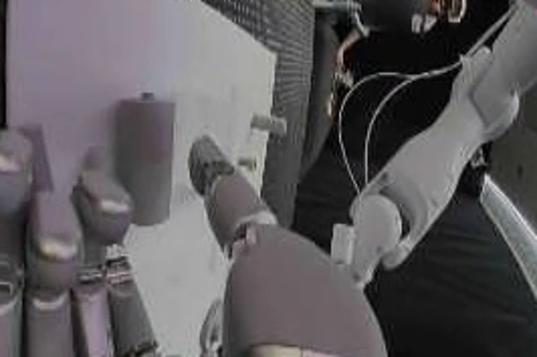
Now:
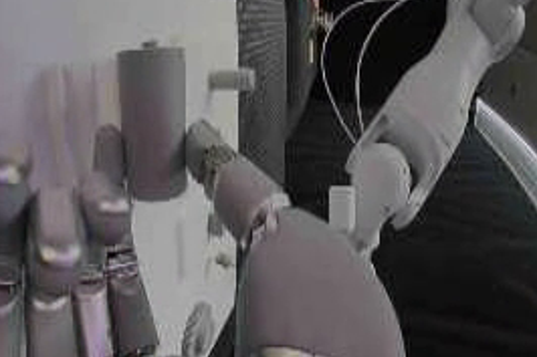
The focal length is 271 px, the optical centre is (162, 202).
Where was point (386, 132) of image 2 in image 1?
[385, 187]
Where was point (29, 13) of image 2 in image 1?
[157, 50]
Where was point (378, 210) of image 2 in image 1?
[372, 250]
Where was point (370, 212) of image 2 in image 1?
[366, 251]
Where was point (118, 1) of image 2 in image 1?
[204, 52]
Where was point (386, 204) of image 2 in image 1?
[379, 245]
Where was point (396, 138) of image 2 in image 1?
[394, 193]
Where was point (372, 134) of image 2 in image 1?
[373, 187]
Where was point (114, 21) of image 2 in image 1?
[200, 66]
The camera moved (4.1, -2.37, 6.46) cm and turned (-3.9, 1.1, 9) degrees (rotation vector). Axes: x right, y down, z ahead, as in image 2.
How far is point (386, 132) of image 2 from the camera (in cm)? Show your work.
Match in image 1: (385, 187)
Lens distortion: too large to triangulate
Depth ≈ 30.8 cm
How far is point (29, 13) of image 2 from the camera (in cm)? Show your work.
Match in image 1: (157, 50)
Lens distortion: too large to triangulate
Depth ≈ 10.5 cm
